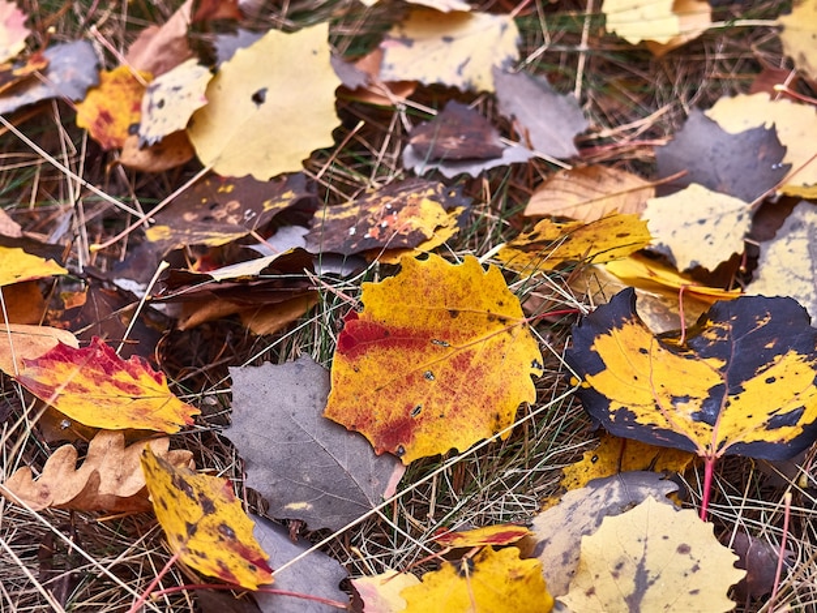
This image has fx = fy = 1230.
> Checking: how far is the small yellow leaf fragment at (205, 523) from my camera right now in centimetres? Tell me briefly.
I'd estimate 34 centimeters.
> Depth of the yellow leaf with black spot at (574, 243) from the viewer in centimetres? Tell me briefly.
39 centimeters.
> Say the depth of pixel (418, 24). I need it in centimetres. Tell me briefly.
49 centimeters.
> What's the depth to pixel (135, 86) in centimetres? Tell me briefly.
47 centimeters or so.
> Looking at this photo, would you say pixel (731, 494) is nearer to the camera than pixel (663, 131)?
Yes
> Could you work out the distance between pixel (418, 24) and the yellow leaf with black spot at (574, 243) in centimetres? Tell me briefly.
It comes to 14 centimeters.
